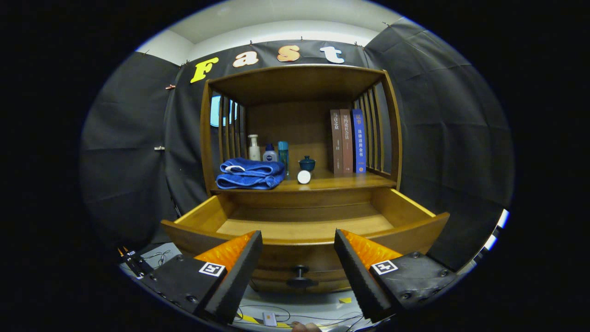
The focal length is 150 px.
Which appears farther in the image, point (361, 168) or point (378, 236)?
point (361, 168)

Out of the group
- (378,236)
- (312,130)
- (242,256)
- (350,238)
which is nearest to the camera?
(242,256)

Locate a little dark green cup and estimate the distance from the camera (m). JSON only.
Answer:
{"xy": [307, 163], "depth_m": 0.573}

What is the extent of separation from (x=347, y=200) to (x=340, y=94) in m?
0.480

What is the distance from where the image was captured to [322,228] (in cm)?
36.2

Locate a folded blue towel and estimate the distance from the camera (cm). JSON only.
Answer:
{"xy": [250, 174], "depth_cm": 38.1}

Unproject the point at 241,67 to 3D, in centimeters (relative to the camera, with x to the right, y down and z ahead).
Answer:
(-49.1, -103.5, 92.0)

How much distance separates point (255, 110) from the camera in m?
0.649

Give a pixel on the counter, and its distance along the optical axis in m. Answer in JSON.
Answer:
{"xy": [341, 182], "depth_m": 0.408}

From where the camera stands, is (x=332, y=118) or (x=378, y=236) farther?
(x=332, y=118)

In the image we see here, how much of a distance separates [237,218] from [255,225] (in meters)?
0.077

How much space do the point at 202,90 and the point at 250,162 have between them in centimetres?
109.6

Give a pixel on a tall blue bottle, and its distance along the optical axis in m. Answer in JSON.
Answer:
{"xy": [283, 154], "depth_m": 0.555}

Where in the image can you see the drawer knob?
[300,275]

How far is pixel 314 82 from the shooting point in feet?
1.343

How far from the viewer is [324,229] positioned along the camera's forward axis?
35.3 cm

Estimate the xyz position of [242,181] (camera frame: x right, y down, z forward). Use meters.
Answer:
(-0.146, 0.029, 0.374)

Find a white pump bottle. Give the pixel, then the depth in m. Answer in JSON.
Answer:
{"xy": [254, 148], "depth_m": 0.564}

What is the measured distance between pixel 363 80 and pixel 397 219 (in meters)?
0.477

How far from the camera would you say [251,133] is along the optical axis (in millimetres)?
674

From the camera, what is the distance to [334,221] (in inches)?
15.19

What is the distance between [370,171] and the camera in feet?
1.700

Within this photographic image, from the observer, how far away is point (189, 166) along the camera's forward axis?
3.264 ft
